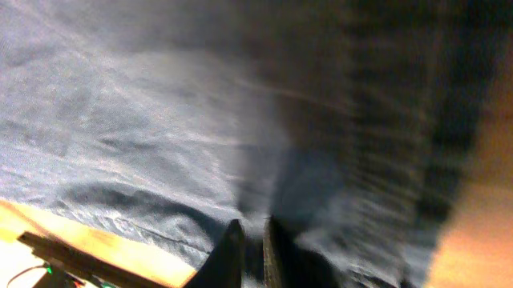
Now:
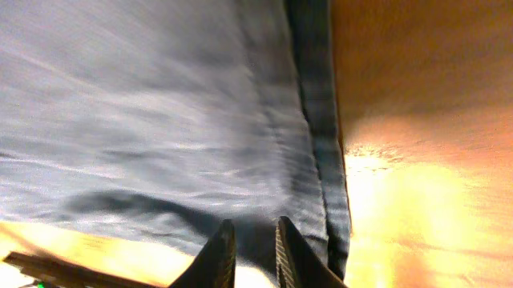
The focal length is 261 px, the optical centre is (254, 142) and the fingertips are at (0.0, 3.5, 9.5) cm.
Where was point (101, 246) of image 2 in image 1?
[108, 240]
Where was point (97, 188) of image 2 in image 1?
[95, 179]
